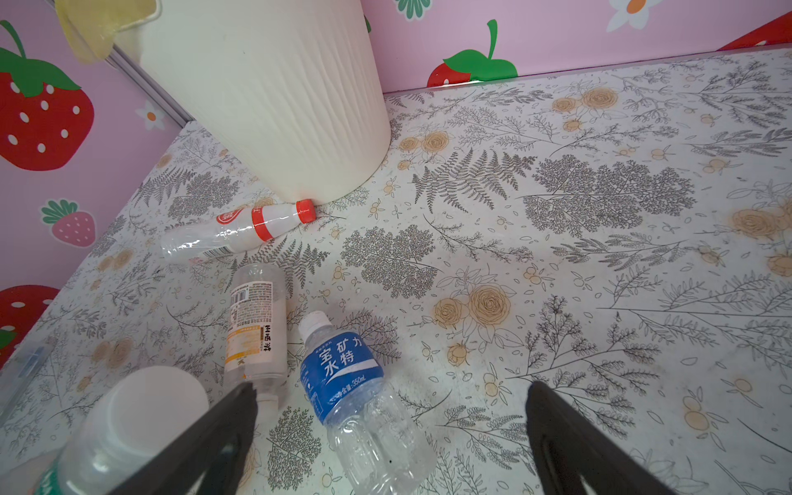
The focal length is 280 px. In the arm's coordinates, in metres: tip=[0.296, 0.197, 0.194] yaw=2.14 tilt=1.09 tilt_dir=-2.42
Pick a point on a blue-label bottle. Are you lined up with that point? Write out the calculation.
Blue-label bottle: at (342, 373)
Where the gripper would land if it went straight down: (448, 425)
Offset right in the picture ≈ -0.075 m
Offset up in the picture ≈ 0.034 m
Picture right, in the arm's axes = (cos(yaw), sin(yaw)) = (cos(2.14), sin(2.14)) = (-0.539, 0.842)
Picture up, in the arm's axes = (-sin(yaw), cos(yaw)) = (-0.842, -0.539)
Move = offset right × picture right + offset up × picture up = -0.075 × (-0.539, 0.842) + 0.034 × (-0.842, -0.539) = (0.012, -0.081) m
Goal = tip + move = (0.296, 0.197) + (0.012, -0.081) = (0.308, 0.116) m
Length of the move = √(0.012² + (-0.081)²) = 0.082 m
Lined up (within 0.02 m)? 0.082 ≥ 0.02, so no
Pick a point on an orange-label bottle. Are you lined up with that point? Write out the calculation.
Orange-label bottle: at (255, 330)
Where the gripper would land if it went straight down: (448, 425)
Offset right in the picture ≈ -0.174 m
Offset up in the picture ≈ 0.077 m
Picture right, in the arm's axes = (cos(yaw), sin(yaw)) = (cos(2.14), sin(2.14)) = (-0.539, 0.842)
Picture up, in the arm's axes = (-sin(yaw), cos(yaw)) = (-0.842, -0.539)
Move = offset right × picture right + offset up × picture up = -0.174 × (-0.539, 0.842) + 0.077 × (-0.842, -0.539) = (0.029, -0.188) m
Goal = tip + move = (0.296, 0.197) + (0.029, -0.188) = (0.325, 0.009) m
Length of the move = √(0.029² + (-0.188)²) = 0.190 m
Lined up (within 0.02 m)? 0.190 ≥ 0.02, so no
